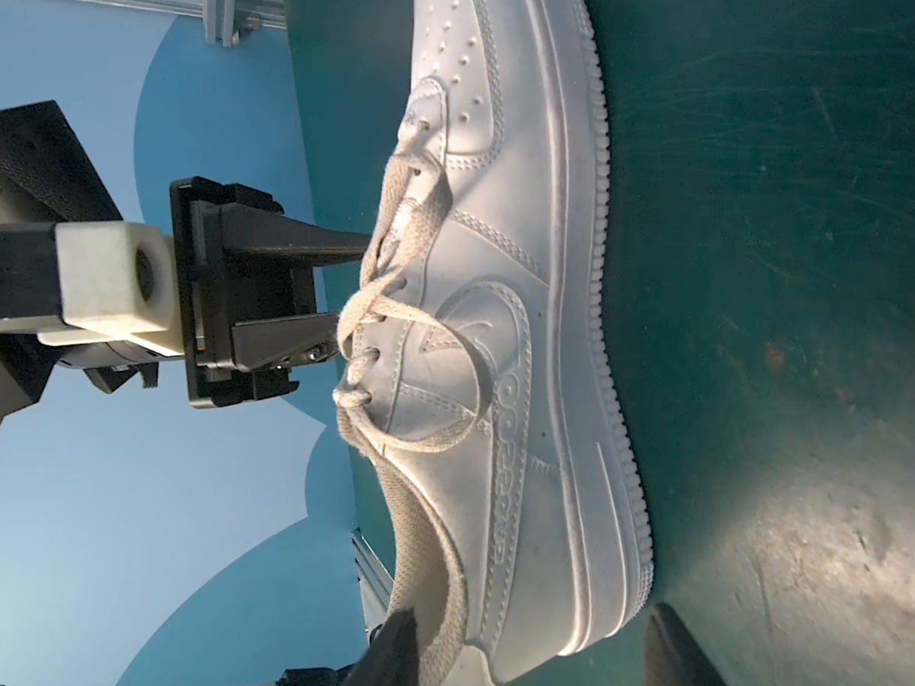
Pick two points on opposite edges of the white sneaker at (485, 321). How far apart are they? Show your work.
Real size: about 10.2 cm
Opposite edges: (338, 337), (599, 309)
Apparent size = sqrt((599 - 338)^2 + (337 - 309)^2) = 262 px
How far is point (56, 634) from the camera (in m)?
0.623
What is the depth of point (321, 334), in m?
0.239
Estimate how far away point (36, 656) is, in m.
0.615
